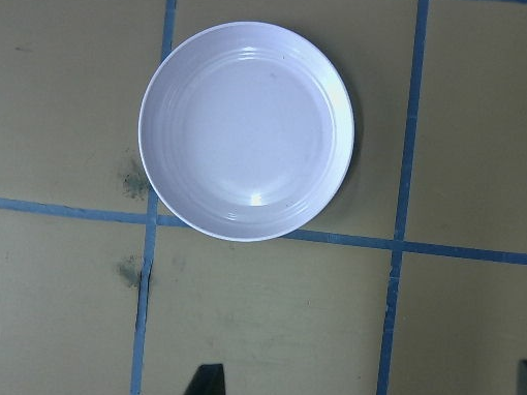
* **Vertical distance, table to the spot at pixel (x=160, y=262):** 0.0 cm
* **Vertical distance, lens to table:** 45.1 cm
